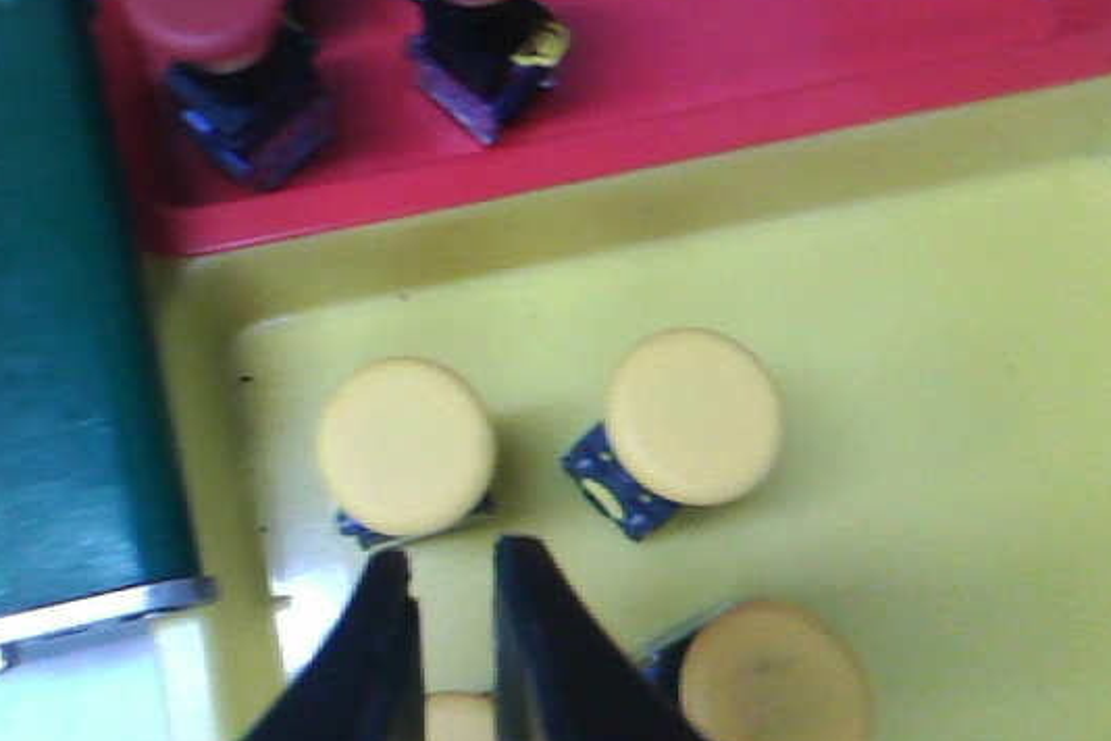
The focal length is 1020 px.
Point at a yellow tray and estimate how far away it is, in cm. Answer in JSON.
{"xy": [918, 269], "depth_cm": 30.8}
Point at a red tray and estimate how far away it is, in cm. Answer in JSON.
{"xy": [741, 5], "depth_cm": 33.1}
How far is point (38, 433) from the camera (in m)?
0.222
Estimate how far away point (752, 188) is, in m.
0.298
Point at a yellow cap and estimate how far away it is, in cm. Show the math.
Pixel: (691, 404)
Edges: (630, 353), (760, 482)
Size in pixels = √((760 − 630)² + (482 − 353)²) = 183 px
Physical size ≈ 3.8 cm
Depth = focal length × physical size ÷ size in pixels = 1020 × 3.8 ÷ 183 = 21.2 cm
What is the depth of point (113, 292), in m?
0.232
